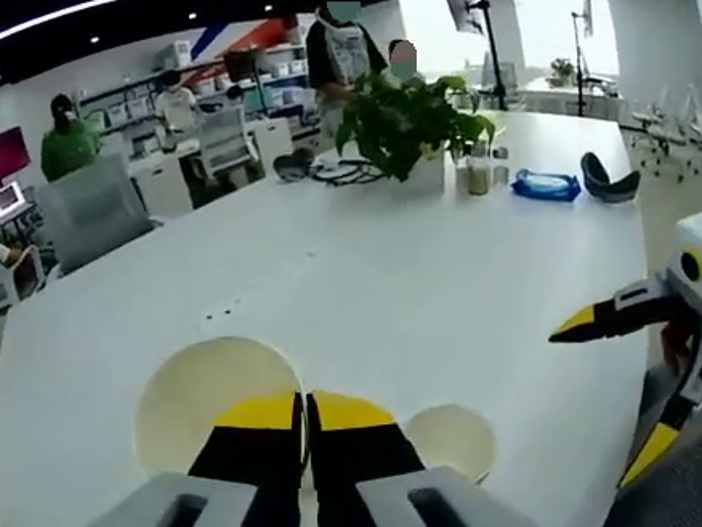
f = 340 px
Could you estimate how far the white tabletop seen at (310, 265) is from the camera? Roughly 0.625 m from the viewpoint.
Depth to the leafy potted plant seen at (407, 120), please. It's about 0.674 m away.
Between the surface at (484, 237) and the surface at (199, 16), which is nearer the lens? The surface at (484, 237) is nearer the lens.
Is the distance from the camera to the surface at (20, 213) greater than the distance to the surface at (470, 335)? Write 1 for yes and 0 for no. 1
